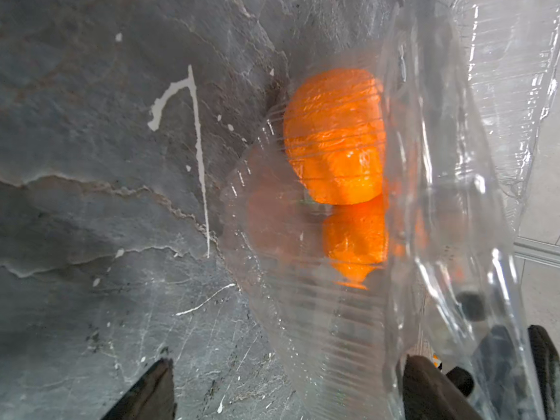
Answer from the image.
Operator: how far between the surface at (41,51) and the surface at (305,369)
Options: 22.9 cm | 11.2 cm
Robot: 22.9 cm
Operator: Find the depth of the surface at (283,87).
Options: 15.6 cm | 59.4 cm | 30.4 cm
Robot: 15.6 cm
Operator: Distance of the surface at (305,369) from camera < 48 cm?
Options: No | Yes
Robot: Yes
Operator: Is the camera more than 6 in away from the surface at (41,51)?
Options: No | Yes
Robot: No
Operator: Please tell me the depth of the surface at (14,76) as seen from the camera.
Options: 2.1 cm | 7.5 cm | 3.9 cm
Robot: 7.5 cm
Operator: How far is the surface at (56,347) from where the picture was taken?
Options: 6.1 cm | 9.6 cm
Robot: 9.6 cm
